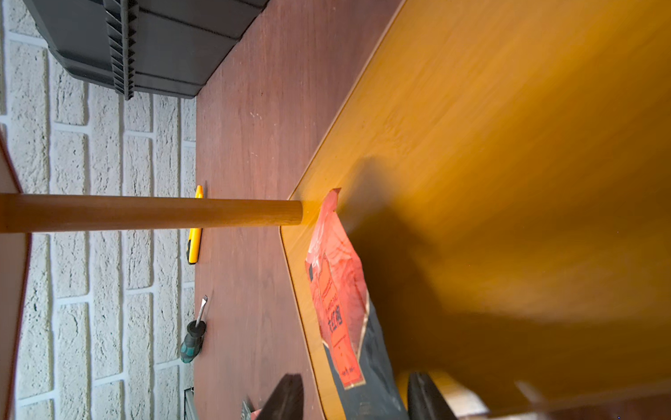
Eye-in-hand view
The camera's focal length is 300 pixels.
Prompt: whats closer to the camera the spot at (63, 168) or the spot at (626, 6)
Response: the spot at (626, 6)

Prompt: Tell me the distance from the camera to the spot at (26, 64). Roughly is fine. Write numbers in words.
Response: fifty-one centimetres

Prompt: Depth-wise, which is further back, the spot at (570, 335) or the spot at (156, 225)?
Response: the spot at (156, 225)

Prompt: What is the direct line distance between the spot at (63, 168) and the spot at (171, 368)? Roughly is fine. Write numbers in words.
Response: forty centimetres

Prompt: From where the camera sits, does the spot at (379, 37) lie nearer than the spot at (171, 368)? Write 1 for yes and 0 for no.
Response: 1

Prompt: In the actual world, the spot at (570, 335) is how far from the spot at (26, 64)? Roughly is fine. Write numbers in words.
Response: seventy-four centimetres

